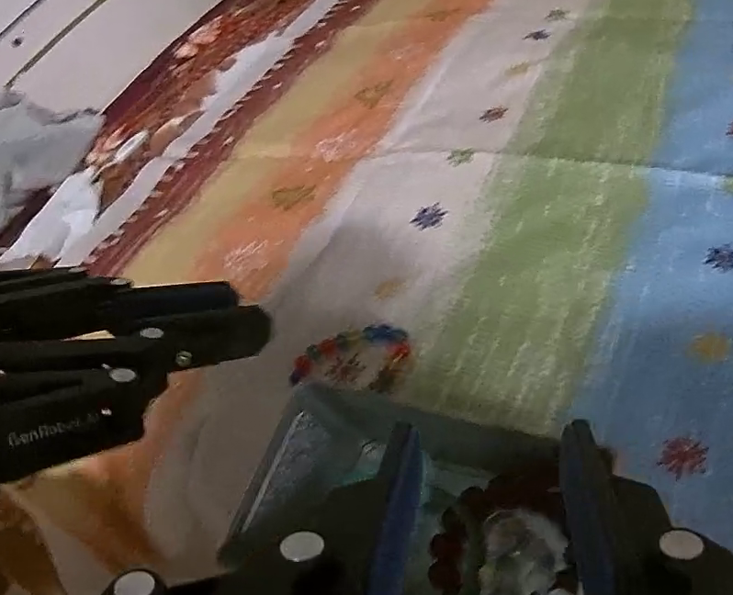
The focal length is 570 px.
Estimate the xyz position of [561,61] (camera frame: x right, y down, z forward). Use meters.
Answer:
(0.160, -0.207, 0.436)

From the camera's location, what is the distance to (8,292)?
0.595 ft

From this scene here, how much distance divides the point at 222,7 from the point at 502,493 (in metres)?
0.997

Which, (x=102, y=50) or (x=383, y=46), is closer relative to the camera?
(x=383, y=46)

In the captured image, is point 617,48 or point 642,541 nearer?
point 642,541

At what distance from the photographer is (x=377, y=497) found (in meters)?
0.096

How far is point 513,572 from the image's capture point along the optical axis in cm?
22.1

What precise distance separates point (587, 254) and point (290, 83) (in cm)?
44.2

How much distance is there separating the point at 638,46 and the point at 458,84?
164 millimetres

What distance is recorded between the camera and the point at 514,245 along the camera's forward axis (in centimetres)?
33.8

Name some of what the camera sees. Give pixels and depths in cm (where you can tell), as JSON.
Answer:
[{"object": "grey metal tray", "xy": [302, 454], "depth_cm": 25.3}, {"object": "multicoloured bead bracelet", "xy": [347, 350]}]

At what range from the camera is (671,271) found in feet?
0.908

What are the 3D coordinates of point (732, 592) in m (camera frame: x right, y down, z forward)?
(0.047, 0.041, 0.056)

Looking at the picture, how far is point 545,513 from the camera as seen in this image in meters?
0.231

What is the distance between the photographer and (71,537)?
34.6 cm

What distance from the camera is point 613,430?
0.242m

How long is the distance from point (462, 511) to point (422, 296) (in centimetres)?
14.0

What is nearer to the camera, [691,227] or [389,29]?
[691,227]
